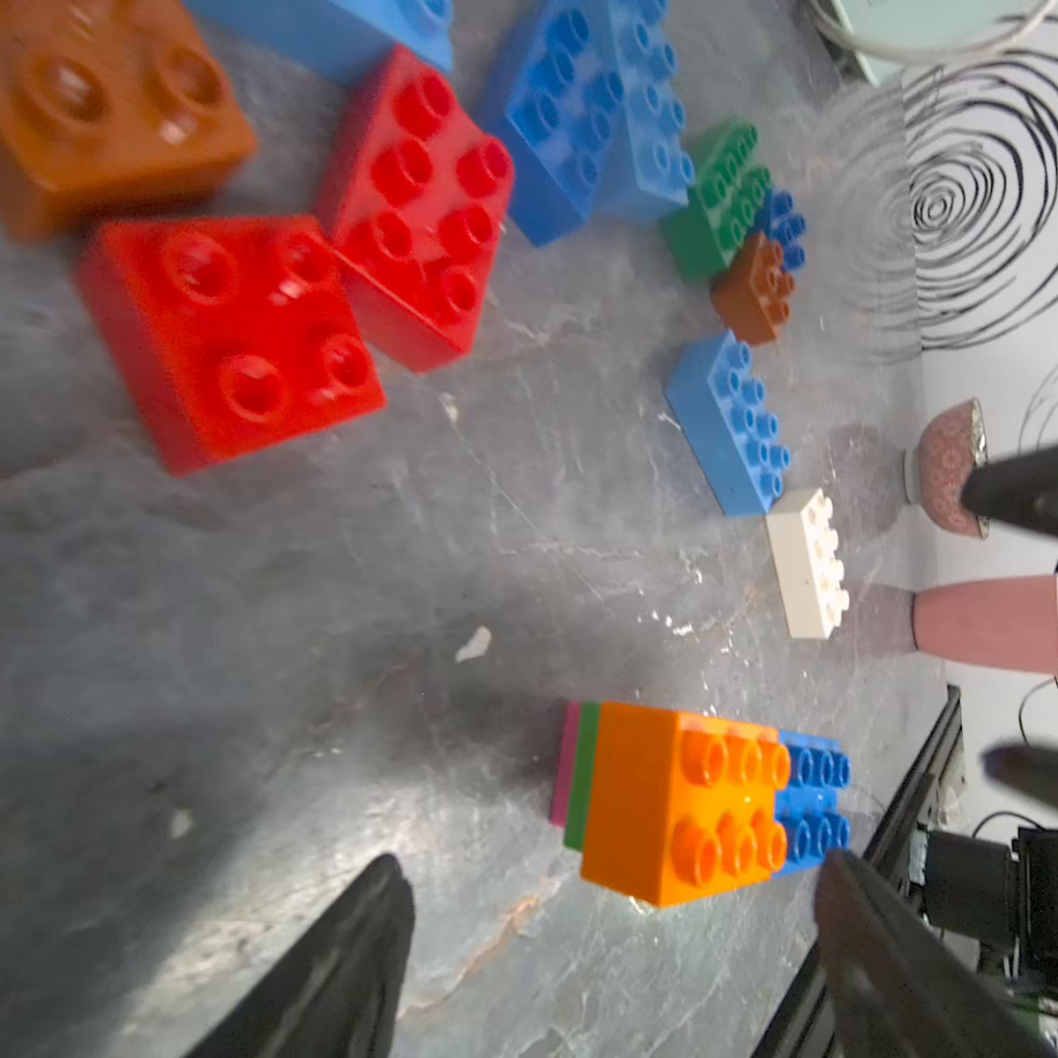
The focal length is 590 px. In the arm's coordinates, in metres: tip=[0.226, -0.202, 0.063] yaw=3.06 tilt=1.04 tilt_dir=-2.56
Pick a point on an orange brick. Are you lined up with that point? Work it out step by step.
Orange brick: pixel (677, 808)
Spot straight below the gripper: (404, 800)
Gap right in the image ≈ 0.019 m
Gap up in the image ≈ 0.005 m
Image right, in the arm's axes = (cos(yaw), sin(yaw)) = (cos(3.06), sin(3.06)) = (-0.997, 0.082)
Image up, in the arm's axes = (-sin(yaw), cos(yaw)) = (-0.082, -0.997)
Move = gap right × image right + gap up × image up = 0.019 × (-0.997, 0.082) + 0.005 × (-0.082, -0.997) = (-0.019, -0.003) m
New position = tip + move = (0.226, -0.202) + (-0.019, -0.003) = (0.207, -0.205) m
Distance to move = √((-0.019)² + (-0.003)²) = 0.019 m
Lined up (within 0.02 m)? 0.019 < 0.02, so yes
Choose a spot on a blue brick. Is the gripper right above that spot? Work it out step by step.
Blue brick: pixel (815, 808)
Spot straight below the gripper: (404, 800)
Gap right in the image ≈ 0.091 m
Gap up in the image ≈ -0.015 m
Image right, in the arm's axes = (cos(yaw), sin(yaw)) = (cos(3.06), sin(3.06)) = (-0.997, 0.082)
Image up, in the arm's axes = (-sin(yaw), cos(yaw)) = (-0.082, -0.997)
Move = gap right × image right + gap up × image up = 0.091 × (-0.997, 0.082) + (-0.015) × (-0.082, -0.997) = (-0.089, 0.022) m
New position = tip + move = (0.226, -0.202) + (-0.089, 0.022) = (0.137, -0.180) m
Distance to move = √((-0.089)² + 0.022²) = 0.092 m
Lined up (within 0.02 m)? 0.092 ≥ 0.02, so no
